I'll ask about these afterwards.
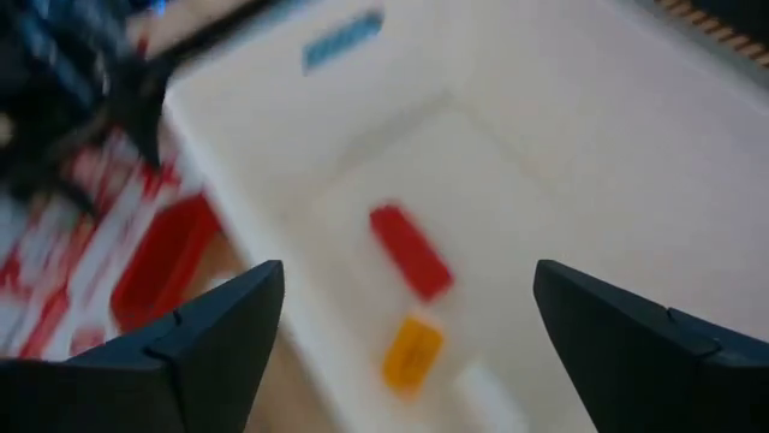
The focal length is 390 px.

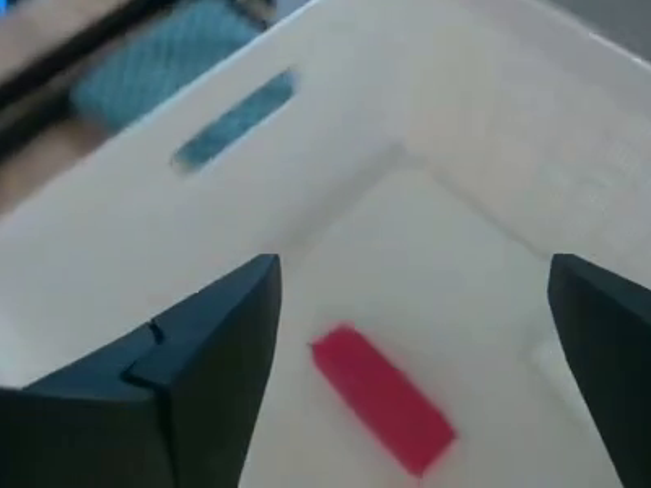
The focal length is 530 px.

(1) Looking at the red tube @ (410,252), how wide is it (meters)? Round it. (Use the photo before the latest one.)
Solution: approximately 0.04 metres
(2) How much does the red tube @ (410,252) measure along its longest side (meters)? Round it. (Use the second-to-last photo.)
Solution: approximately 0.11 metres
